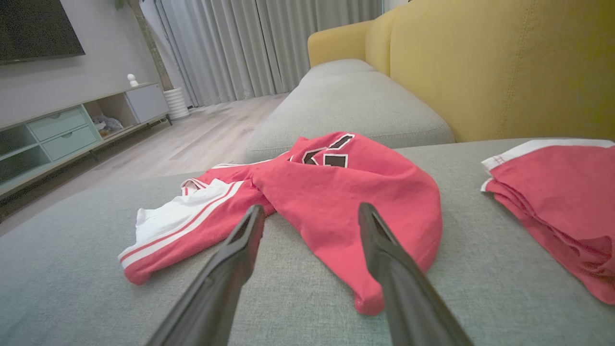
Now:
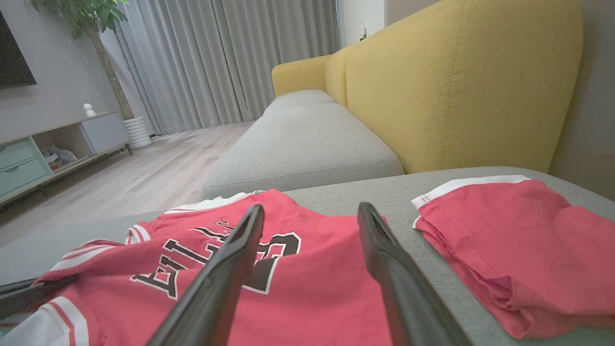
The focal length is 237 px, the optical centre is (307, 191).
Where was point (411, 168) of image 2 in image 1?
[463, 139]
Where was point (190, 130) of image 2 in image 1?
[225, 102]
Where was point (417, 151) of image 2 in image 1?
[473, 120]
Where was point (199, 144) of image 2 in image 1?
[234, 116]
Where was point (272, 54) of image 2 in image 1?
[309, 23]
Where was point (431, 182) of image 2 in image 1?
[495, 148]
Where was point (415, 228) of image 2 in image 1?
[484, 192]
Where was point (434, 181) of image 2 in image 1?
[498, 147]
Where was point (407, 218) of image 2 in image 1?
[473, 182]
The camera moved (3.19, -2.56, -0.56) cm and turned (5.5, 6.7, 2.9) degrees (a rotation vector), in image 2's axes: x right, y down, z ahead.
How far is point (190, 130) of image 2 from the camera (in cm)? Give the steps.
Same point in image 1: (225, 102)
Lens distortion: small
Corrected for the turn = (225, 102) rotated by (-5.5, -6.7, -2.9) degrees = (192, 128)
Parallax in x = 192 - 190 = 2 px, too small to triangulate
Depth by eye ≈ 358.1 cm
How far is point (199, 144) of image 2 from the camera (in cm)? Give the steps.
Same point in image 1: (234, 116)
Lens distortion: small
Corrected for the turn = (234, 116) rotated by (-5.5, -6.7, -2.9) degrees = (201, 142)
Parallax in x = 201 - 199 = 2 px, too small to triangulate
Depth by eye ≈ 257.5 cm
